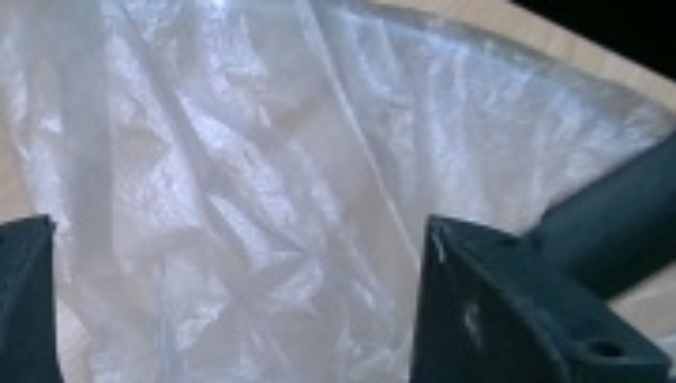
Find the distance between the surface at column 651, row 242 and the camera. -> ~0.110 metres.
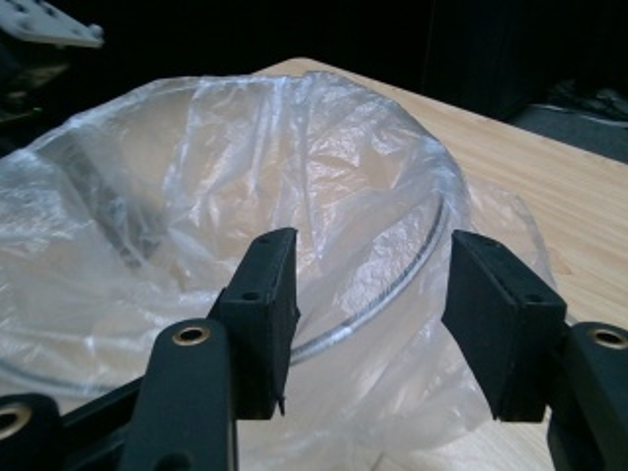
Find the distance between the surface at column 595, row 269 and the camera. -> ~0.303 metres.
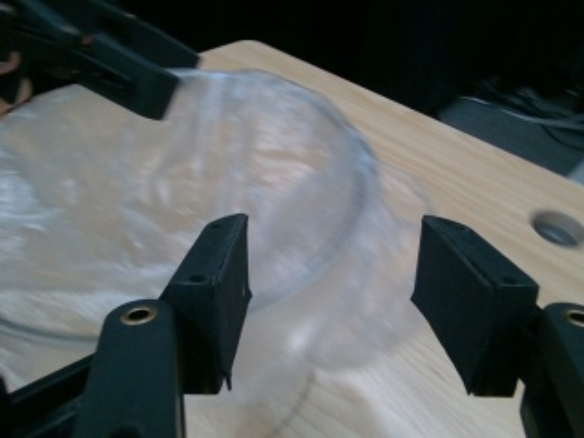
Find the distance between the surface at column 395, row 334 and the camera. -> ~0.283 metres.
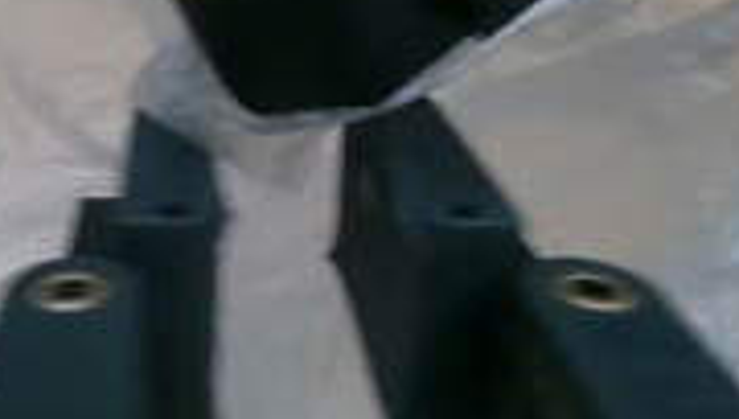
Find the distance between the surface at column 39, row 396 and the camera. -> ~0.059 metres.
